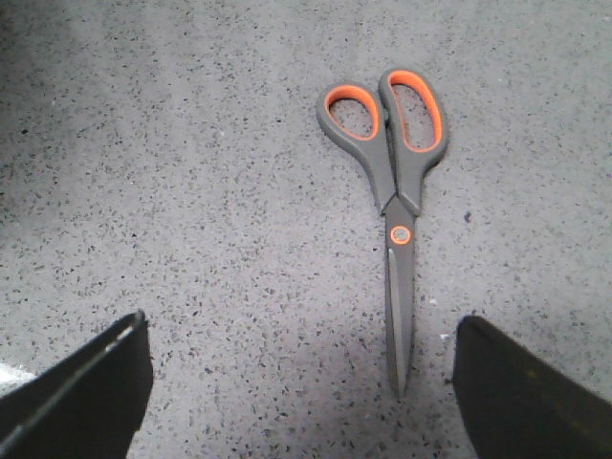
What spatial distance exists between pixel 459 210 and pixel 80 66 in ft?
0.836

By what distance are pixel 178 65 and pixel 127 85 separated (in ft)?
0.115

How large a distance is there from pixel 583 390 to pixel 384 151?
203mm

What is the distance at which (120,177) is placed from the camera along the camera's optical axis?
268mm

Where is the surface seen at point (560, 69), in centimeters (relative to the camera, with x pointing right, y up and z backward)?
(17.6, 10.5, -33.0)

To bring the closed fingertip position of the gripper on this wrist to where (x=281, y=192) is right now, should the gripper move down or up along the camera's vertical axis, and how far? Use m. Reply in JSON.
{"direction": "up", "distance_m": 0.047}

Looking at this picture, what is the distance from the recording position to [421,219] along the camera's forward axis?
0.268m

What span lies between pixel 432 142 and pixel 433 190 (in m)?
0.031

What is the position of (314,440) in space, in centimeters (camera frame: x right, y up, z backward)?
(0.2, -9.9, -21.0)

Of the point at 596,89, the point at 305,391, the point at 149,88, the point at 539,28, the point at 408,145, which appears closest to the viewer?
the point at 305,391

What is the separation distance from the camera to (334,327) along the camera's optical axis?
0.235m

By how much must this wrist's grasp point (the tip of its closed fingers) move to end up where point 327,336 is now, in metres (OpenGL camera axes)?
(0.008, -0.026, -0.115)

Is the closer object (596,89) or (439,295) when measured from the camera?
(439,295)

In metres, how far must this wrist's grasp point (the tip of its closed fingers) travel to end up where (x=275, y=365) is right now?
0.115

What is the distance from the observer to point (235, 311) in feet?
0.773

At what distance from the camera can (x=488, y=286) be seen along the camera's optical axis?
0.821ft

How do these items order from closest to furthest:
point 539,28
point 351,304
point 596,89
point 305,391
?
point 305,391 < point 351,304 < point 596,89 < point 539,28

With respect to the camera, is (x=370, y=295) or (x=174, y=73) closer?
(x=370, y=295)

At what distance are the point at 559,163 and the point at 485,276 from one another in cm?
9.6

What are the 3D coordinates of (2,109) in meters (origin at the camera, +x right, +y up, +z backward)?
(-0.186, 0.067, -0.285)

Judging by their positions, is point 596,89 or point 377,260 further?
point 596,89

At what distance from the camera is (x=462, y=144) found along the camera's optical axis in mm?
294

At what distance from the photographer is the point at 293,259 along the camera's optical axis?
0.251 m

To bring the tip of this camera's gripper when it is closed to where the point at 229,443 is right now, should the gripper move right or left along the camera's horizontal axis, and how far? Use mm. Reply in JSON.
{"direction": "left", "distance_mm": 36}

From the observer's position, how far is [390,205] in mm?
262

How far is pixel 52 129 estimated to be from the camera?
0.281 meters

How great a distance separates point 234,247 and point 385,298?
0.084 metres
